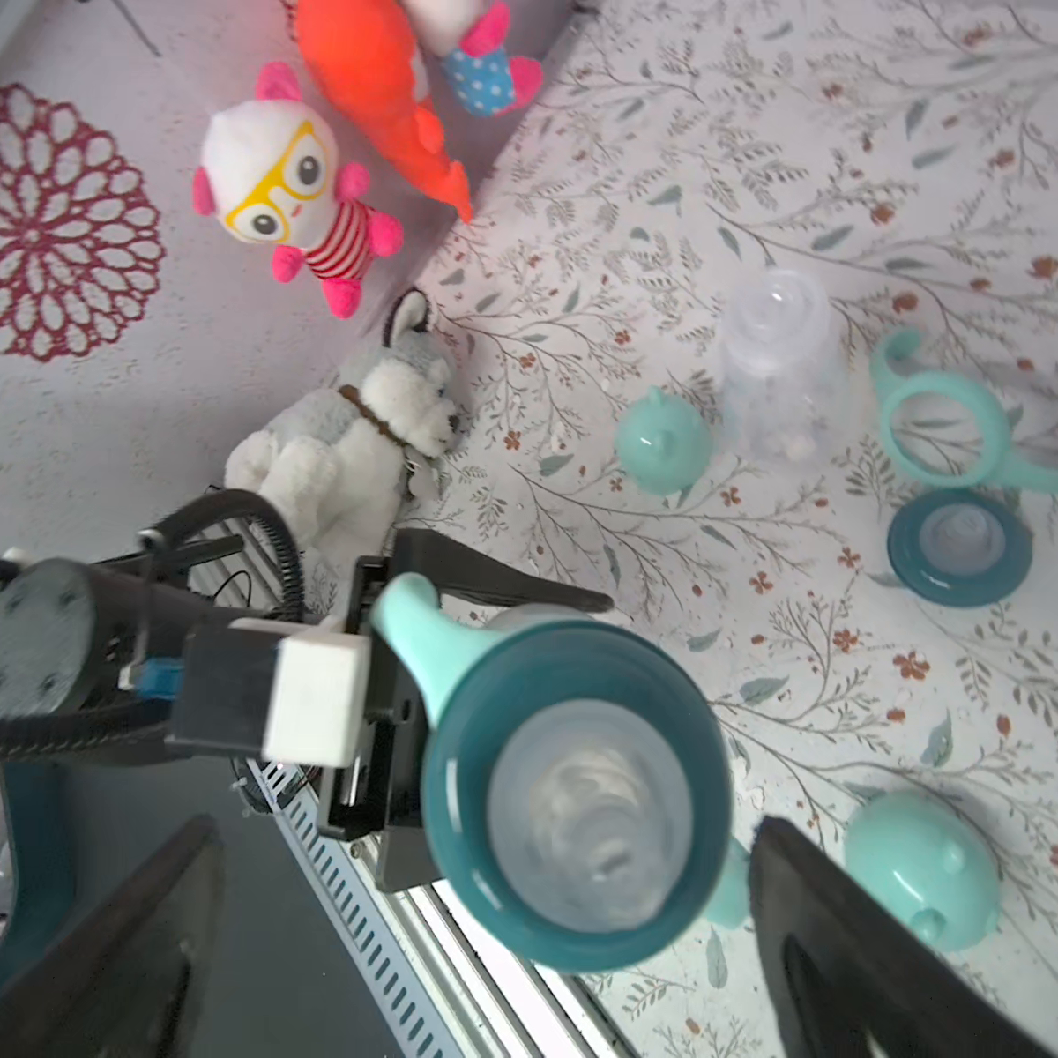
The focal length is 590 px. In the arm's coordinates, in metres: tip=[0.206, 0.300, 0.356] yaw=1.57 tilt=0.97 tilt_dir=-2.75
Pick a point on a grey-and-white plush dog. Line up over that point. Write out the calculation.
Grey-and-white plush dog: at (328, 460)
Spot straight below the gripper: (754, 809)
Offset right in the image: about -0.279 m
Offset up in the image: about 0.244 m
Image right, in the arm's axes = (cos(yaw), sin(yaw)) = (cos(1.57), sin(1.57)) = (0.001, 1.000)
Image up, in the arm's axes = (-sin(yaw), cos(yaw)) = (-1.000, 0.001)
Move = offset right * image right + offset up * image up = -0.279 * (0.001, 1.000) + 0.244 * (-1.000, 0.001) = (-0.244, -0.279) m
Target = tip + move = (0.206, 0.300) + (-0.244, -0.279) = (-0.038, 0.021) m
Length of the move = sqrt((-0.244)^2 + (-0.279)^2) = 0.371 m
Lined up before the move (within 0.02 m)? 0.371 >= 0.02, so no
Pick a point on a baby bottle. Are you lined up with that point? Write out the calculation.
Baby bottle: at (780, 358)
Spot straight below the gripper: (754, 809)
Offset right in the image: about 0.061 m
Offset up in the image: about 0.203 m
Image right, in the arm's axes = (cos(yaw), sin(yaw)) = (cos(1.57), sin(1.57)) = (0.001, 1.000)
Image up, in the arm's axes = (-sin(yaw), cos(yaw)) = (-1.000, 0.001)
Move = offset right * image right + offset up * image up = 0.061 * (0.001, 1.000) + 0.203 * (-1.000, 0.001) = (-0.203, 0.061) m
Target = tip + move = (0.206, 0.300) + (-0.203, 0.061) = (0.003, 0.361) m
Length of the move = sqrt((-0.203)^2 + 0.061^2) = 0.212 m
Lined up (within 0.02 m)? 0.212 >= 0.02, so no
